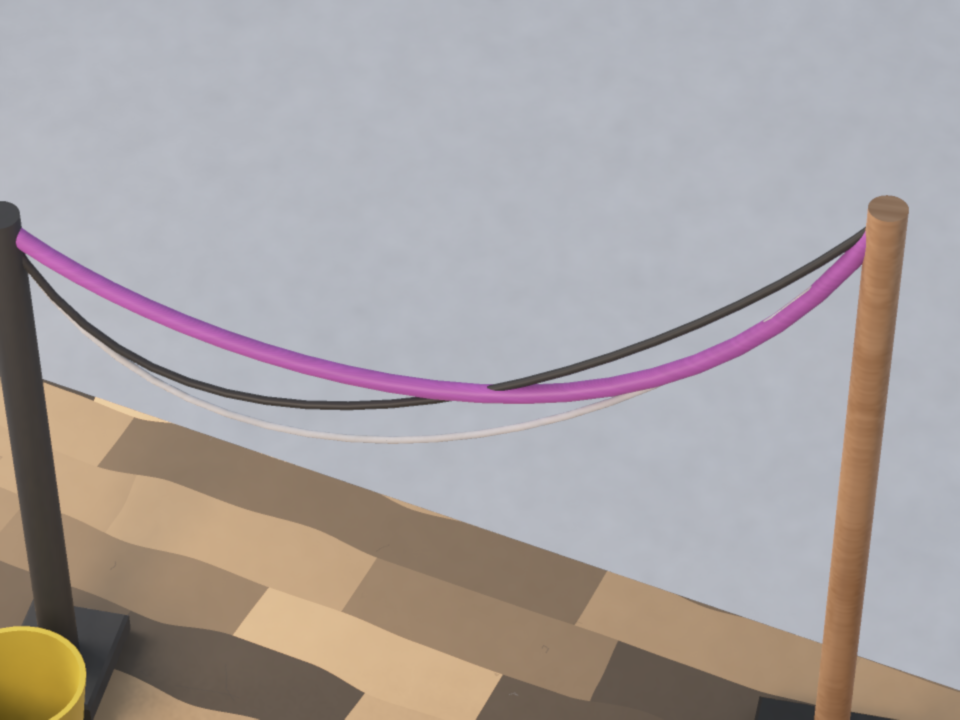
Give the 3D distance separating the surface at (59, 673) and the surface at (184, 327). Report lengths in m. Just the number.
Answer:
0.23
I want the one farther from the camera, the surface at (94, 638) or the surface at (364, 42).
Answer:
surface at (364, 42)
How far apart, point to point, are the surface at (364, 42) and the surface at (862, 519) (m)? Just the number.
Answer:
1.94
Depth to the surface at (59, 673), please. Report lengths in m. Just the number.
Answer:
1.67
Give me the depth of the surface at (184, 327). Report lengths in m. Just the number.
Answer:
1.55
